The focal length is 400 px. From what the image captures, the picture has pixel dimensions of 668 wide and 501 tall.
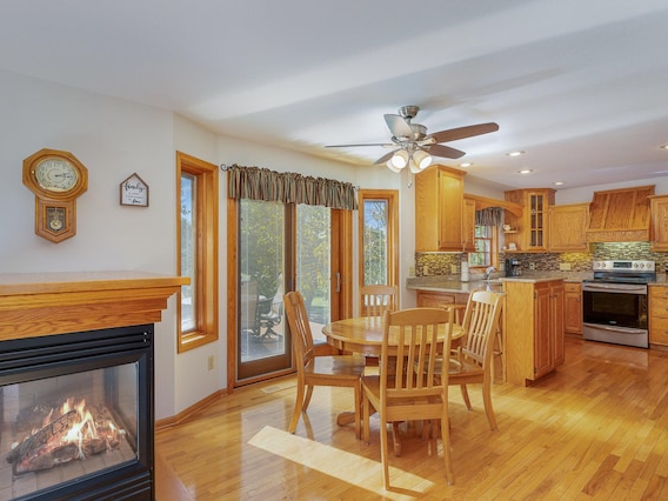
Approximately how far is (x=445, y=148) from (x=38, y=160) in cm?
280

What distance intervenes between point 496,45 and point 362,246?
2931 millimetres

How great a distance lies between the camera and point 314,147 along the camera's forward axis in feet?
13.2

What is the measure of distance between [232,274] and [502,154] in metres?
3.15

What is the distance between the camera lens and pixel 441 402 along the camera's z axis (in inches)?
93.3

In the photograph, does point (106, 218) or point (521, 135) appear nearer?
point (106, 218)

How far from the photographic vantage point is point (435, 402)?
242cm

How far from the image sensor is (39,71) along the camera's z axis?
7.89 ft

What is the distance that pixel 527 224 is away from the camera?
6652 mm

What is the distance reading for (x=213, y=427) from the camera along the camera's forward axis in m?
3.02

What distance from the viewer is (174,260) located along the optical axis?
3.11 meters

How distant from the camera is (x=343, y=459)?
2.52 metres

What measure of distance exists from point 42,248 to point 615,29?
3417 millimetres

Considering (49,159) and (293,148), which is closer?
(49,159)

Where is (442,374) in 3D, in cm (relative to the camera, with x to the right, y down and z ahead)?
(65, 74, 235)

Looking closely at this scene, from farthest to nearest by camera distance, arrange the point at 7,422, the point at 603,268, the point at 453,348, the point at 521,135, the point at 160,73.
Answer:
1. the point at 603,268
2. the point at 521,135
3. the point at 453,348
4. the point at 160,73
5. the point at 7,422

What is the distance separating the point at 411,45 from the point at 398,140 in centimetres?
99

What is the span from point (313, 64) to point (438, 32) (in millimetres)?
706

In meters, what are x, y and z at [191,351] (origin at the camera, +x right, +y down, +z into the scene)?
(-1.18, 0.83, 3.30)

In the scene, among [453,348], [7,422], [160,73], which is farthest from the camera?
[453,348]

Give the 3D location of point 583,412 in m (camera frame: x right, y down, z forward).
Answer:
(2.06, 1.33, 3.23)

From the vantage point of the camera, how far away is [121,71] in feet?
7.83

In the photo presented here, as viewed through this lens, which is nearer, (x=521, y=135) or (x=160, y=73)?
(x=160, y=73)
